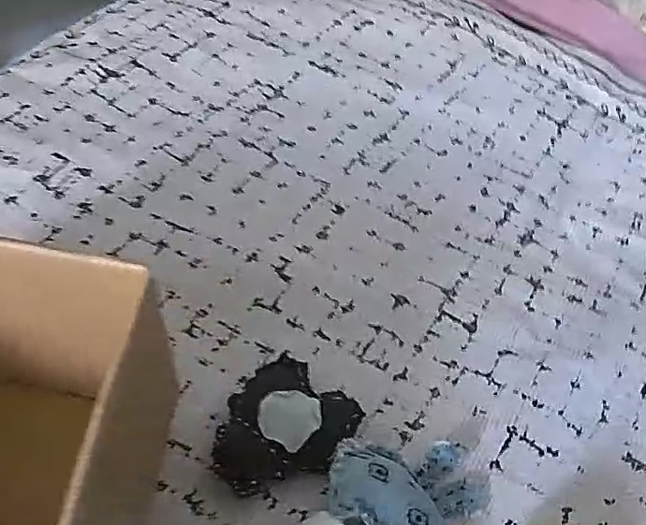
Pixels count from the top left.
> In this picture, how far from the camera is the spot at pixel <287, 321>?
Roughly 34.1cm
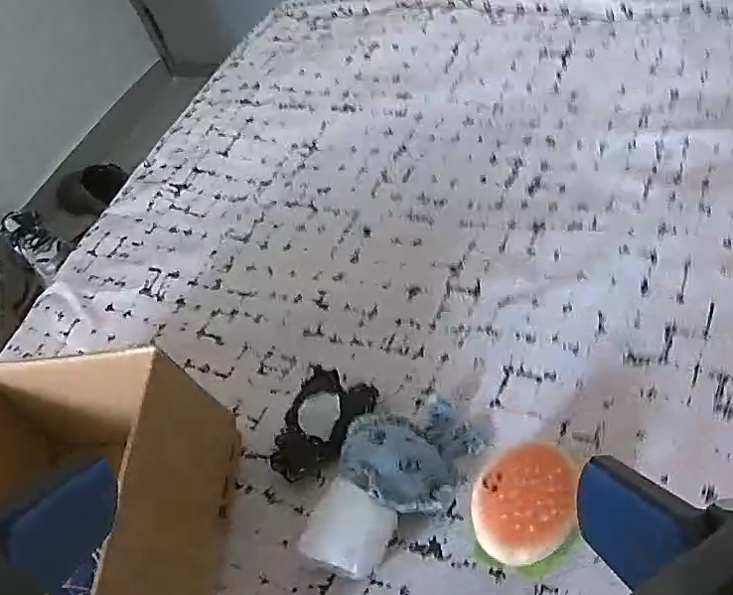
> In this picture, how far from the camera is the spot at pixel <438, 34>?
Roughly 63.0cm
